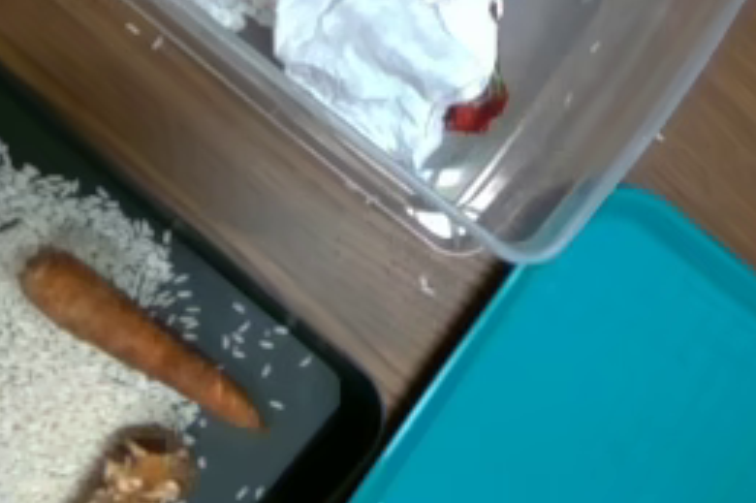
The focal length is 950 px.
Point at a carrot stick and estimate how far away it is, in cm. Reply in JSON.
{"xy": [74, 295], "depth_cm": 38.4}
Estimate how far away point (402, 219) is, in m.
0.45
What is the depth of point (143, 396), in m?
0.41
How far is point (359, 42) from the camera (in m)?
0.39
